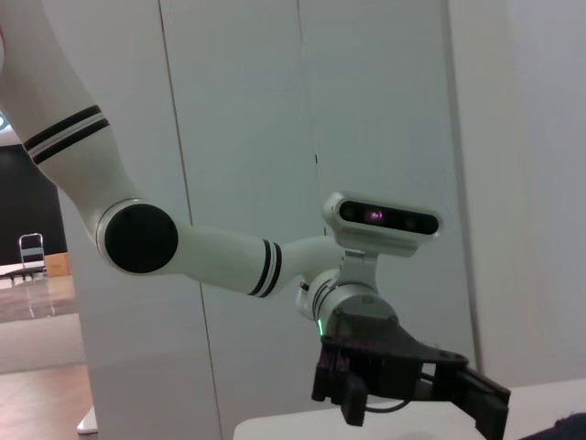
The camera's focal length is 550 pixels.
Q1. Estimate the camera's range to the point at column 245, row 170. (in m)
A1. Maybe 1.6 m.

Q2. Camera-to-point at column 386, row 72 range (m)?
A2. The depth is 1.5 m.

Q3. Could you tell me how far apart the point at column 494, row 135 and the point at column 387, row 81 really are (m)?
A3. I'd say 0.4 m.

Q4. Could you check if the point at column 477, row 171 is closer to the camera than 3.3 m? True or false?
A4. true

